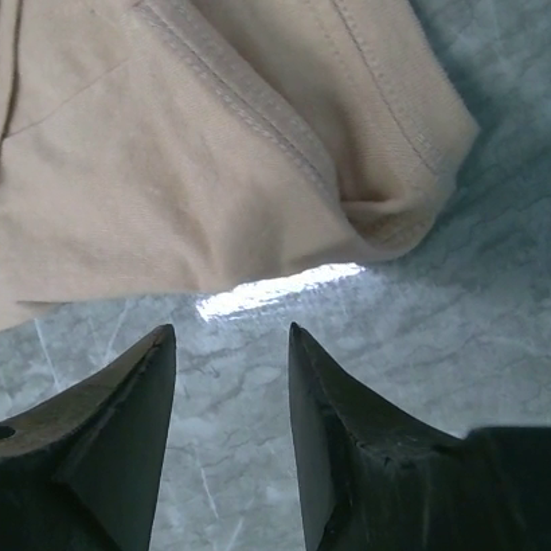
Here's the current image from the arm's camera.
Operator: How much does the wrist need to advance for the fingertips to be even with the tan cloth at column 45, row 129? No need to be exact.
Robot: Roughly 0.09 m.
Operator: Tell me which way, left or right, the TCP should go for the tan cloth at column 45, row 129.
Robot: Left.
